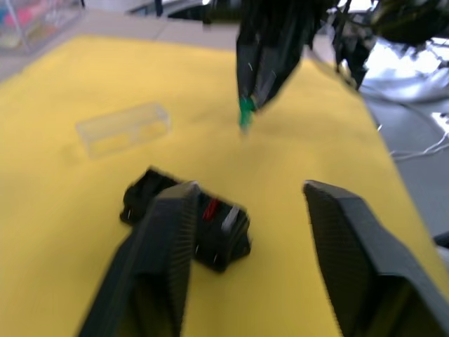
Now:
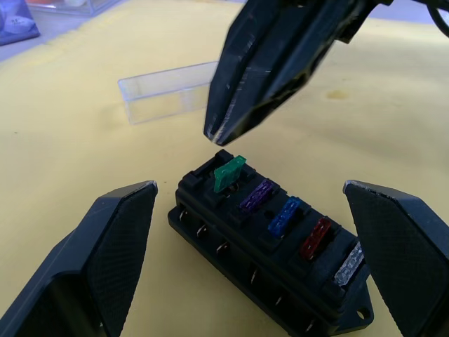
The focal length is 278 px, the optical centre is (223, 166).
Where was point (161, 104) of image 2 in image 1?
[112, 141]
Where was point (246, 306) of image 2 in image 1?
hidden
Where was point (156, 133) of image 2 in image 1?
[111, 164]
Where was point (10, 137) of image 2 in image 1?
out of view
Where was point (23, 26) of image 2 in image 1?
out of view
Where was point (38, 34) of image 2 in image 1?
out of view
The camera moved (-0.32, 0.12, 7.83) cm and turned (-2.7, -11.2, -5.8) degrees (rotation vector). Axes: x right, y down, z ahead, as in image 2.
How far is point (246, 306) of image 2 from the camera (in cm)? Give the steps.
Match in image 1: hidden, so can't triangulate
Depth: about 12.5 cm
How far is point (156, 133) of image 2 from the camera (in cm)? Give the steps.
Match in image 1: (111, 164)
Lens distortion: small
With the camera's turn undone = (111, 164) rotated by (2.7, 11.2, 5.8) degrees = (171, 143)
Parallax in x = 171 - 156 = 15 px
Pixels from centre = 171 - 223 = -52 px
Depth = (focal length * move right - pixels from centre * move ahead) / parallax = (278 * (-0.32) - (-52) * 7.83) / 15 = (-88.96 - (-407.16)) / 15 = 318.2 / 15 = 21.2 cm
